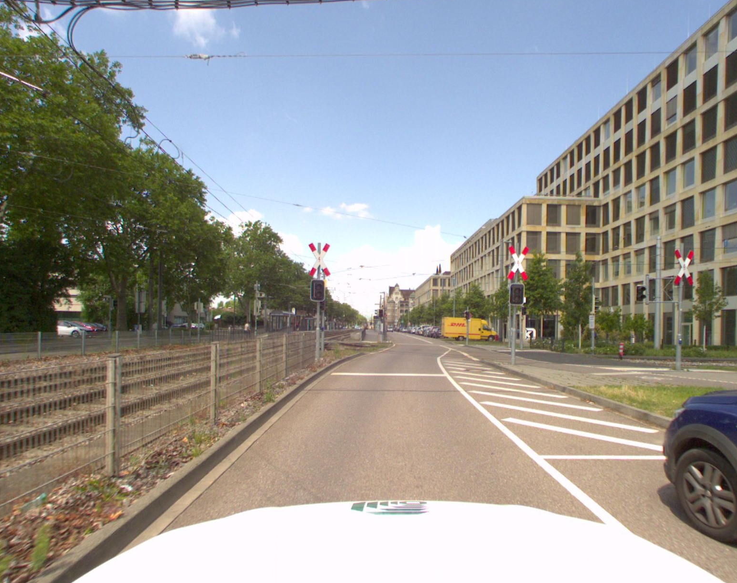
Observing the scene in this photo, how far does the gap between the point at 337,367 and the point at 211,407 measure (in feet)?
32.1

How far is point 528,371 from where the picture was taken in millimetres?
13745

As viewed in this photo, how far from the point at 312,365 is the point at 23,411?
11636 mm

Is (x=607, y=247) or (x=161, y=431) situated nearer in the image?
(x=161, y=431)

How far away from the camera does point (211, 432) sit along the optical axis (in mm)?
5614

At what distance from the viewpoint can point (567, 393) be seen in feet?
32.8

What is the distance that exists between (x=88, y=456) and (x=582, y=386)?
972cm

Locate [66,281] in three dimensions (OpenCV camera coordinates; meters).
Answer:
(-20.94, -0.58, 33.17)

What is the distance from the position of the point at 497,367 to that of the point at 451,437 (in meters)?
11.2

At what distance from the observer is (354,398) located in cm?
949

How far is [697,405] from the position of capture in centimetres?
339

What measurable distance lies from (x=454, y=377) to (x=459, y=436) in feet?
24.1

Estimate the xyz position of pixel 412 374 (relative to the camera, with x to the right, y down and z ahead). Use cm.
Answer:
(134, 251, 1389)

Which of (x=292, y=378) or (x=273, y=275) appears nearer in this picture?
(x=292, y=378)

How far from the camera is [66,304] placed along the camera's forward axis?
33677 millimetres

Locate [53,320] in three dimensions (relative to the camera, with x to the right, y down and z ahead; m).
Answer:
(-22.02, 2.13, 33.27)

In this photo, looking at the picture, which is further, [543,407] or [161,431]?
[543,407]

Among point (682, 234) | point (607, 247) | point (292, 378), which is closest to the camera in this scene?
point (292, 378)

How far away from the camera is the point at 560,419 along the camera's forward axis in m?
7.15

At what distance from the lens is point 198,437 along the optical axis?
544 cm

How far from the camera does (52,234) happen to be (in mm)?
32322

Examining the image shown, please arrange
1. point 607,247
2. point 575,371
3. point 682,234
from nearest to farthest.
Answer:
1. point 575,371
2. point 682,234
3. point 607,247

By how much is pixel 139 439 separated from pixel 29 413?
1.47 meters
